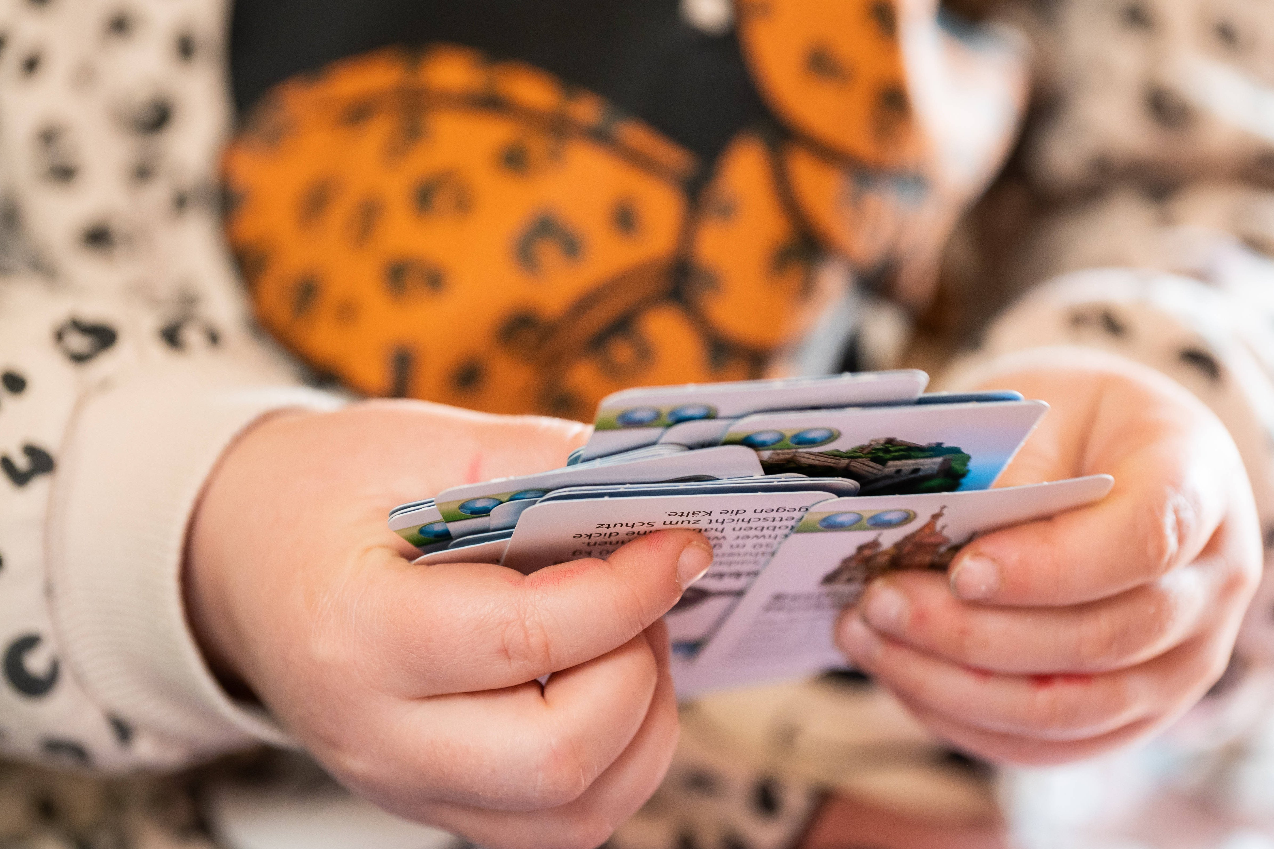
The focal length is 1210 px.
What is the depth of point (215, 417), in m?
0.200
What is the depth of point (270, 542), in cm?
18.2
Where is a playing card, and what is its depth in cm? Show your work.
Position in the image: (847, 569)
Opposite edges: (674, 671), (1105, 475)
Size in pixels = √((1105 - 674)² + (671 - 475)²) = 473 px
Actual size ≈ 7.6 cm
Distance from the camera = focal length · actual size / size in pixels = 1210 · 7.6 / 473 = 19.4 cm
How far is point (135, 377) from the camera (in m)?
0.209
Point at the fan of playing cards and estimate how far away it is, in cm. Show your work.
Position in the image: (764, 504)
Opposite edges: (406, 539), (1104, 475)
Size in pixels = √((1104 - 406)² + (539 - 475)²) = 701 px
Actual size ≈ 9.9 cm
Distance from the camera = focal length · actual size / size in pixels = 1210 · 9.9 / 701 = 17.1 cm
